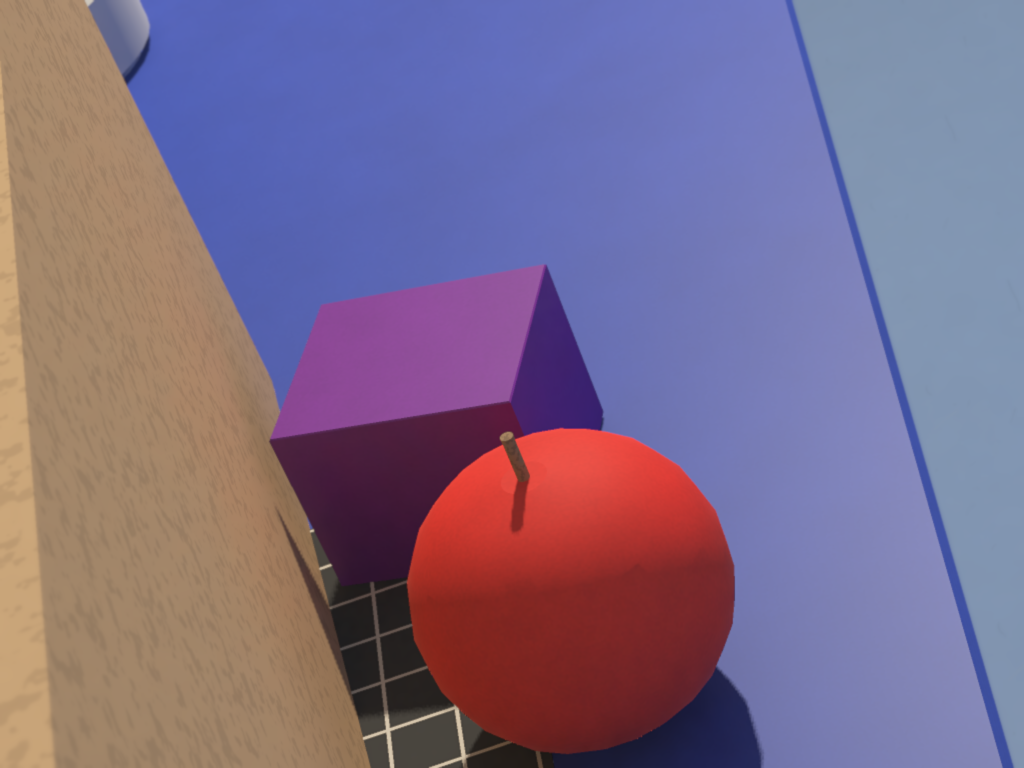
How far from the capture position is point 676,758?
43.1 centimetres

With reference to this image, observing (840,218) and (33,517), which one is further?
(840,218)

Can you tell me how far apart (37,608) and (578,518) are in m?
0.179

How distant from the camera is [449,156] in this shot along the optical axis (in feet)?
2.131

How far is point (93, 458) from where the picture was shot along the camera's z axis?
30.2 centimetres

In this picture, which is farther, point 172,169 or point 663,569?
point 172,169

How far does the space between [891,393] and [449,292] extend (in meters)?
0.101

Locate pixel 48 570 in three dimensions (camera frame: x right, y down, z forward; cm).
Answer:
(-5.2, 2.1, 24.9)

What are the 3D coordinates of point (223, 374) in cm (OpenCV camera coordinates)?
(-6.3, -0.2, 48.6)

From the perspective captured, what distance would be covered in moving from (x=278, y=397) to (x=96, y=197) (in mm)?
176

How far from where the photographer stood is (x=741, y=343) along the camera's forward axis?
53.0 cm

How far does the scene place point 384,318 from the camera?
1.656 ft

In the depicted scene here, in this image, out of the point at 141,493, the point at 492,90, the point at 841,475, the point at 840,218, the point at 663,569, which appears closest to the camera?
the point at 141,493

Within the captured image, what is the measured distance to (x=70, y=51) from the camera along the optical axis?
1.498 ft

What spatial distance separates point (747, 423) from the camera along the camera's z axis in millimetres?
506

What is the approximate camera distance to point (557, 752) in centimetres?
42.5

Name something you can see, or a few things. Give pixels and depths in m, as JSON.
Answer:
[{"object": "block", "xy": [421, 405], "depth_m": 0.473}]

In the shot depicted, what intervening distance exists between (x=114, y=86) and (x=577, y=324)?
0.130 metres
